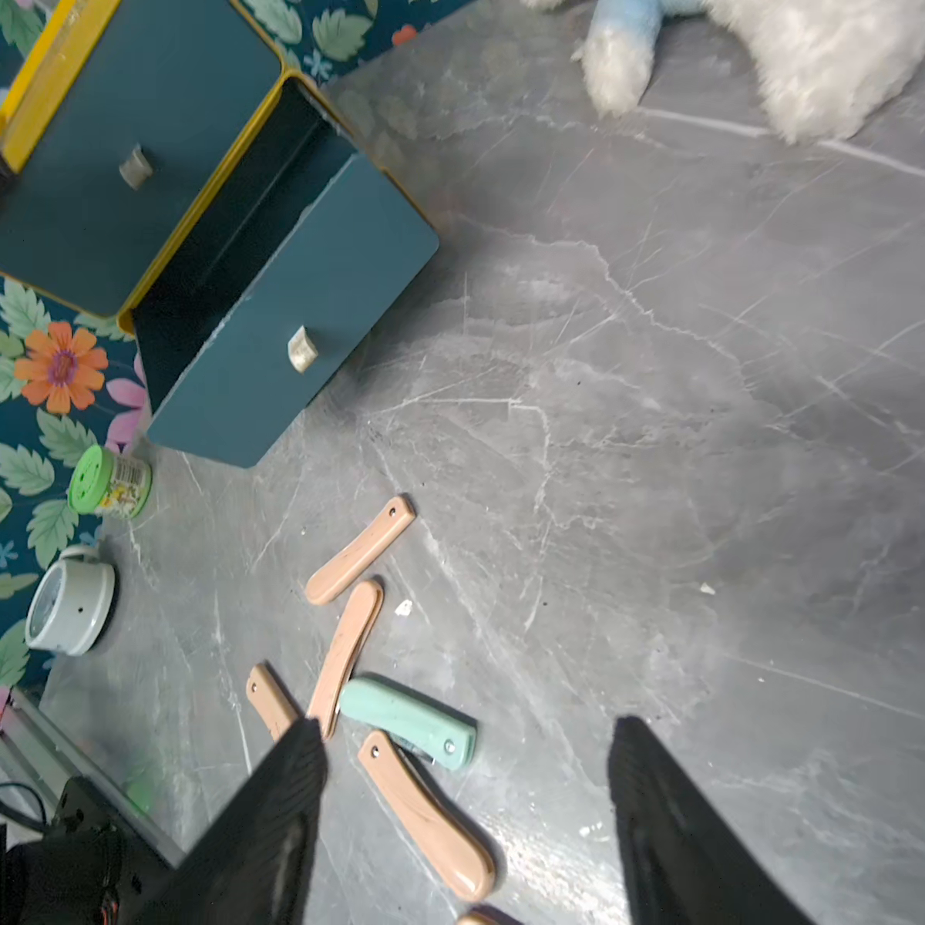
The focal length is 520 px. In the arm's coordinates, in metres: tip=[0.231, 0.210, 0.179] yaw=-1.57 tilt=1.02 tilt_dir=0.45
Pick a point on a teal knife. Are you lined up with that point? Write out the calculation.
Teal knife: pixel (378, 704)
Going straight down, the gripper lands at: (683, 719)
Error right in the picture ≈ -0.170 m
Error up in the picture ≈ 0.002 m
Picture right, in the arm's axes = (cos(yaw), sin(yaw)) = (cos(-1.57), sin(-1.57)) = (0.001, -1.000)
Picture up, in the arm's axes = (-sin(yaw), cos(yaw)) = (1.000, 0.001)
Move = error right × picture right + error up × picture up = -0.170 × (0.001, -1.000) + 0.002 × (1.000, 0.001) = (0.002, 0.170) m
Goal = tip + move = (0.231, 0.210) + (0.002, 0.170) = (0.233, 0.380) m
Distance to move = √(0.002² + 0.170²) = 0.170 m
Lined up (within 0.02 m)? 0.170 ≥ 0.02, so no
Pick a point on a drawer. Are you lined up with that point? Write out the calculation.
Drawer: pixel (311, 242)
Going straight down, the gripper lands at: (683, 719)
Error right in the picture ≈ -0.112 m
Error up in the picture ≈ 0.200 m
Picture right, in the arm's axes = (cos(yaw), sin(yaw)) = (cos(-1.57), sin(-1.57)) = (0.001, -1.000)
Picture up, in the arm's axes = (-sin(yaw), cos(yaw)) = (1.000, 0.001)
Move = error right × picture right + error up × picture up = -0.112 × (0.001, -1.000) + 0.200 × (1.000, 0.001) = (0.200, 0.112) m
Goal = tip + move = (0.231, 0.210) + (0.200, 0.112) = (0.431, 0.322) m
Distance to move = √(0.200² + 0.112²) = 0.229 m
Lined up (within 0.02 m)? 0.229 ≥ 0.02, so no
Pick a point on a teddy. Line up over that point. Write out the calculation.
Teddy: pixel (835, 52)
Going straight down, the gripper lands at: (683, 719)
Error right in the picture ≈ 0.114 m
Error up in the picture ≈ 0.252 m
Picture right, in the arm's axes = (cos(yaw), sin(yaw)) = (cos(-1.57), sin(-1.57)) = (0.001, -1.000)
Picture up, in the arm's axes = (-sin(yaw), cos(yaw)) = (1.000, 0.001)
Move = error right × picture right + error up × picture up = 0.114 × (0.001, -1.000) + 0.252 × (1.000, 0.001) = (0.252, -0.114) m
Goal = tip + move = (0.231, 0.210) + (0.252, -0.114) = (0.483, 0.096) m
Distance to move = √(0.252² + (-0.114)²) = 0.277 m
Lined up already (within 0.02 m)? 0.277 ≥ 0.02, so no
